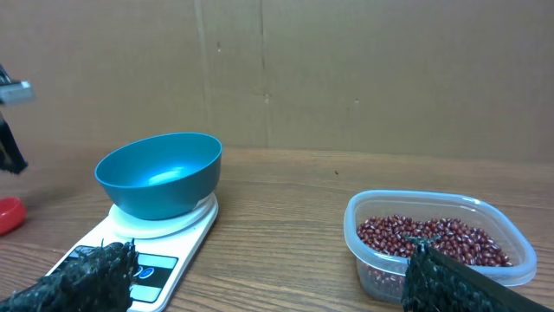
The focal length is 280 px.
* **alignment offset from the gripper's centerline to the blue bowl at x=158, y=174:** 18.9 cm left; 14.5 cm down.
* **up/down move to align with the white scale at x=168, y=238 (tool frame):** 16.9 cm down.
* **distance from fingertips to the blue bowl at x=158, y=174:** 40.2 cm.
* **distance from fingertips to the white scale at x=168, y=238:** 29.6 cm.
